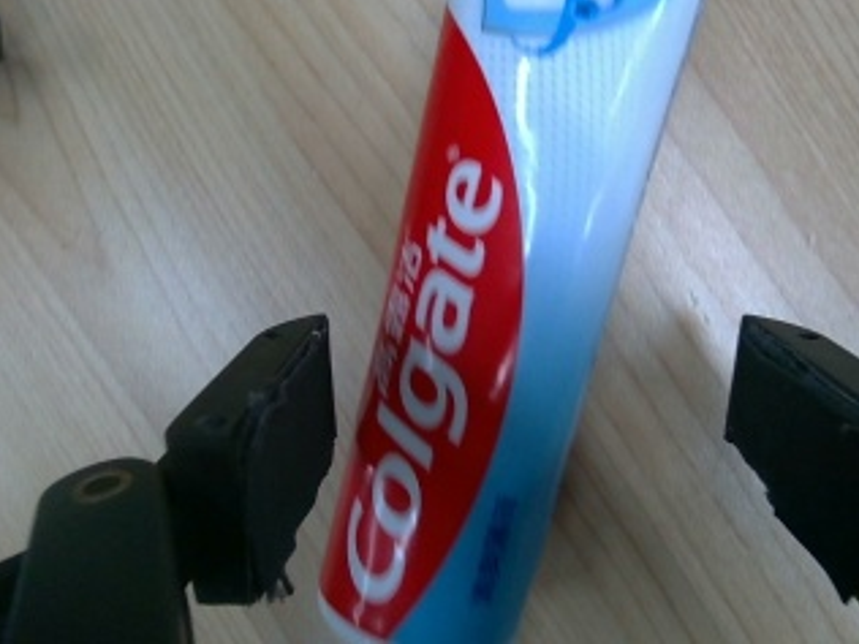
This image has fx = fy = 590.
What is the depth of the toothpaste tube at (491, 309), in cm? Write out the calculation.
Real span: about 3.6 cm
Opposite edges: (391, 287), (598, 333)
Span in pixels = sqrt((598 - 391)^2 + (333 - 287)^2) = 212 px
Distance = focal length * real span / span in pixels = 590 * 3.6 / 212 = 10.0 cm
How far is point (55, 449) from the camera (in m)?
0.138
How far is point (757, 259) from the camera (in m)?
0.118
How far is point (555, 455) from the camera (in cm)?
9.8
